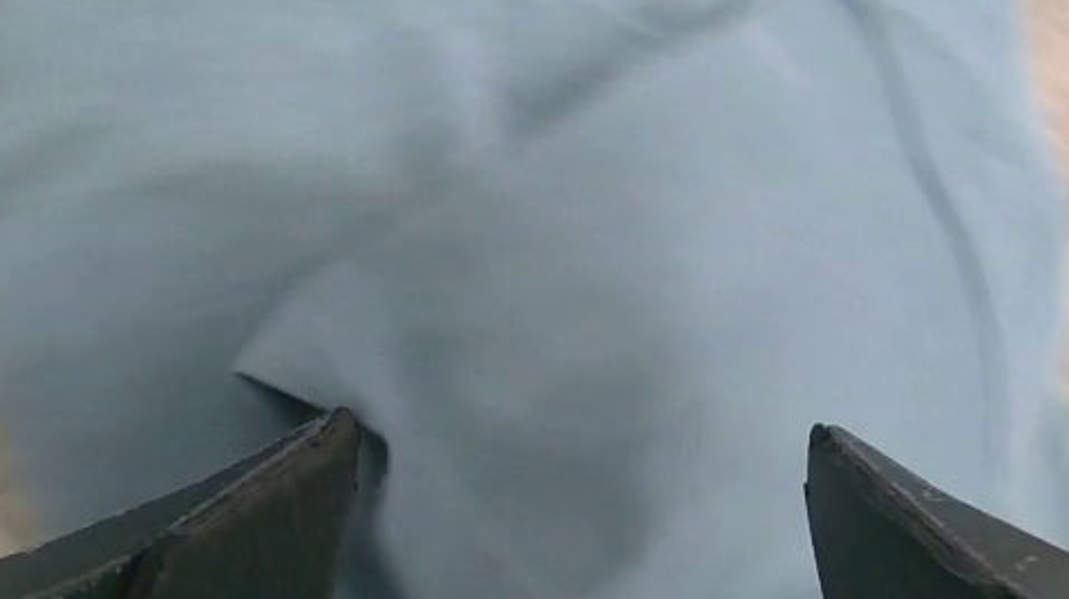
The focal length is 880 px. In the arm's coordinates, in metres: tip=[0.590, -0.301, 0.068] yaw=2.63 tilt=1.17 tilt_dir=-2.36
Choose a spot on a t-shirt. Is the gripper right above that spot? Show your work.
T-shirt: pixel (267, 141)
Spot straight below the gripper: (473, 454)
Error right in the image: about -0.047 m
Error up in the image: about 0.057 m
Image right, in the arm's axes = (cos(yaw), sin(yaw)) = (cos(2.63), sin(2.63)) = (-0.872, 0.490)
Image up, in the arm's axes = (-sin(yaw), cos(yaw)) = (-0.490, -0.872)
Move = error right * image right + error up * image up = -0.047 * (-0.872, 0.490) + 0.057 * (-0.490, -0.872) = (0.013, -0.073) m
New position = tip + move = (0.590, -0.301) + (0.013, -0.073) = (0.603, -0.374) m
Length of the move = sqrt(0.013^2 + (-0.073)^2) = 0.074 m
Lined up (within 0.02 m)? 0.074 >= 0.02, so no
